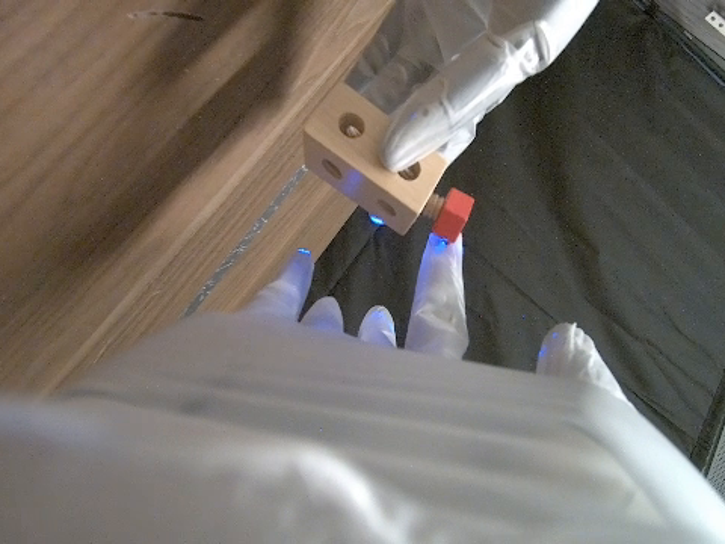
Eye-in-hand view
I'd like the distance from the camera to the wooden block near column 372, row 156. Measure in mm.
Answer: 135 mm
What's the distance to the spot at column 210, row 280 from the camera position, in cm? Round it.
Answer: 34 cm
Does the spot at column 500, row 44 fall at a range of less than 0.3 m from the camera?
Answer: yep
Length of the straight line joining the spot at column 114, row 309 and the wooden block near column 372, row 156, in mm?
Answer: 214 mm
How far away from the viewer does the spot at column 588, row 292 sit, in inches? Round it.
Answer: 25 in
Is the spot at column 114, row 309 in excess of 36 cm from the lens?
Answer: nope
